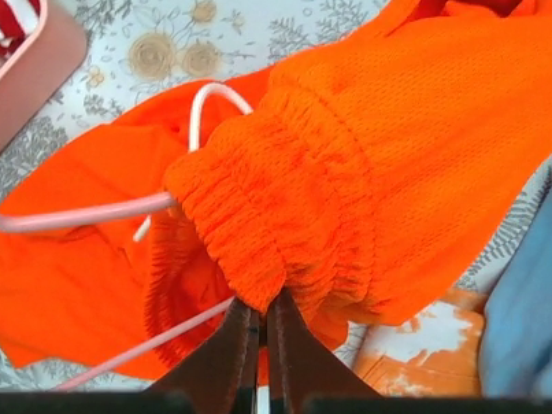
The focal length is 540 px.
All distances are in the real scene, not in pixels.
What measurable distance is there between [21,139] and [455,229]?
1.350ft

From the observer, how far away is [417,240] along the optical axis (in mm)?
154

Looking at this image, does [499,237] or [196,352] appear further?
[499,237]

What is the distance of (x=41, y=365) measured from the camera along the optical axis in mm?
455

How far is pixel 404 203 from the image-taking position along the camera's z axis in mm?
150

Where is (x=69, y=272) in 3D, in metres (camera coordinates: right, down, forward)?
(-0.172, 0.054, 0.443)

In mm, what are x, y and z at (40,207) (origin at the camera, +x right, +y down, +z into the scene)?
(-187, 1, 425)

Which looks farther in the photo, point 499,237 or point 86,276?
point 86,276

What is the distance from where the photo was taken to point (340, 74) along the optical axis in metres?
0.148

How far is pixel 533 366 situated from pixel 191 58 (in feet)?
1.125

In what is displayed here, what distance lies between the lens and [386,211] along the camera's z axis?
14.9cm

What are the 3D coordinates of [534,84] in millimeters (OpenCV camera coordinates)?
(72, -34, 151)

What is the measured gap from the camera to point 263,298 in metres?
0.126

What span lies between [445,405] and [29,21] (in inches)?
17.15

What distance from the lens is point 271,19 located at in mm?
432

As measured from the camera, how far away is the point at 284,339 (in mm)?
101

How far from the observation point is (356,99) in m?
0.144

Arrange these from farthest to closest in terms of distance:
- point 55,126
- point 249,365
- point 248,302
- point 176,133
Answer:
point 55,126 > point 176,133 > point 248,302 > point 249,365

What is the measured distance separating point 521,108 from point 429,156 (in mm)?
31

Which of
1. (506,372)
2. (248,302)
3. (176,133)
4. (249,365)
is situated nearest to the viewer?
(249,365)

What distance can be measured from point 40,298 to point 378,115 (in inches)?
15.05

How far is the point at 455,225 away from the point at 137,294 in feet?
1.109

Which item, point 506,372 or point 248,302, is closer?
point 248,302
